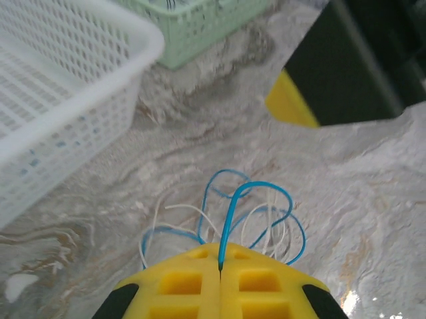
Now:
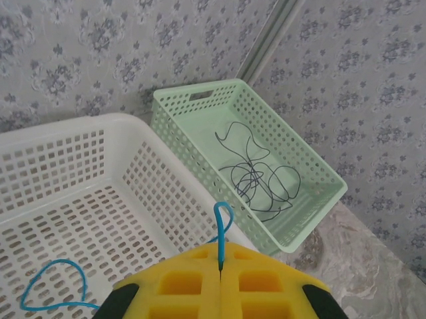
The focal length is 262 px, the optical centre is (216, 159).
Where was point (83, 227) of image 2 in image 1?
out of view
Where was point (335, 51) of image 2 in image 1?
out of view
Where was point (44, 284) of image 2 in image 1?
out of view
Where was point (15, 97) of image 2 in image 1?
out of view
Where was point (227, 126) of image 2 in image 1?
out of view
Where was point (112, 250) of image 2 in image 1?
out of view
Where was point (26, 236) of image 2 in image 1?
out of view
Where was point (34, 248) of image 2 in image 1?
out of view
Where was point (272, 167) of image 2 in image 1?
out of view
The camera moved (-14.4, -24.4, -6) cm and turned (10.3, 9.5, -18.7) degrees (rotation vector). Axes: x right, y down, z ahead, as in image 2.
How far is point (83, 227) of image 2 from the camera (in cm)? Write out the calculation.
Match in image 1: out of view, so can't triangulate
Depth ~ 33.5 cm
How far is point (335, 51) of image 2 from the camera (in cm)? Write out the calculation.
Match in image 1: out of view, so can't triangulate
Depth ~ 58.0 cm
